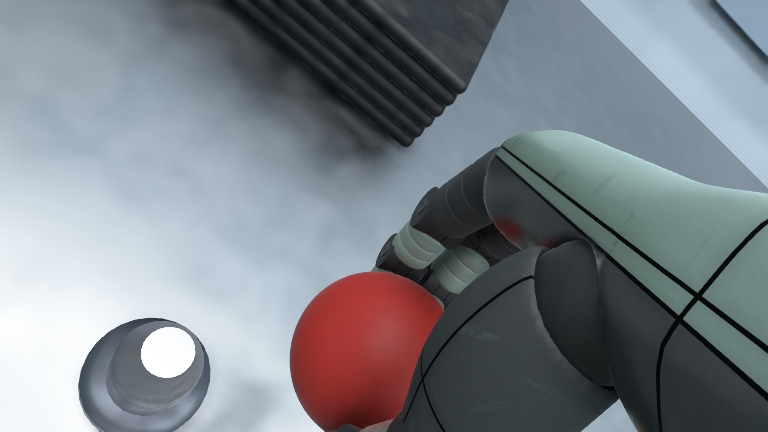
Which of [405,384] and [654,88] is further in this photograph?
[654,88]

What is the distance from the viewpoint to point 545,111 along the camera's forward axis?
787mm

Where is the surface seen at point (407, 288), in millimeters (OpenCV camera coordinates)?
(9, 28, 181)

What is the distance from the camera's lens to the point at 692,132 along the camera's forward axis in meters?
1.237

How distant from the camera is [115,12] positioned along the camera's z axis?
39.9cm

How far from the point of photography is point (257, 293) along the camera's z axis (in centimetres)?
34.7

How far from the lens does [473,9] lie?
21.74 inches

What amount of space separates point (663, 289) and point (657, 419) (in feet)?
0.062

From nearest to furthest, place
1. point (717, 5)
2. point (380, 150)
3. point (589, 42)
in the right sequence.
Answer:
point (380, 150) < point (589, 42) < point (717, 5)

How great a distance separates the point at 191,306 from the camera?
1.040 feet

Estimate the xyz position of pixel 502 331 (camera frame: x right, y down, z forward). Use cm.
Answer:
(2.3, 2.2, 9.0)

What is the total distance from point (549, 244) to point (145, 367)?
21.3cm

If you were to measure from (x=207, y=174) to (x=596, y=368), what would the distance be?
343 millimetres

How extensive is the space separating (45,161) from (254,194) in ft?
0.461

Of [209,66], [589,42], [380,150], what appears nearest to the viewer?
[209,66]

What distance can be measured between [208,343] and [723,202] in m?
0.304

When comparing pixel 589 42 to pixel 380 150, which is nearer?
pixel 380 150

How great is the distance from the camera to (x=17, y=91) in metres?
0.322

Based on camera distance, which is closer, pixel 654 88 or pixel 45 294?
pixel 45 294

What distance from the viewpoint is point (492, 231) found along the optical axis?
0.638ft

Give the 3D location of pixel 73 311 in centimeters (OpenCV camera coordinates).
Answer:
(-18.2, 5.6, 27.8)

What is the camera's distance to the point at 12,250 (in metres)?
0.276
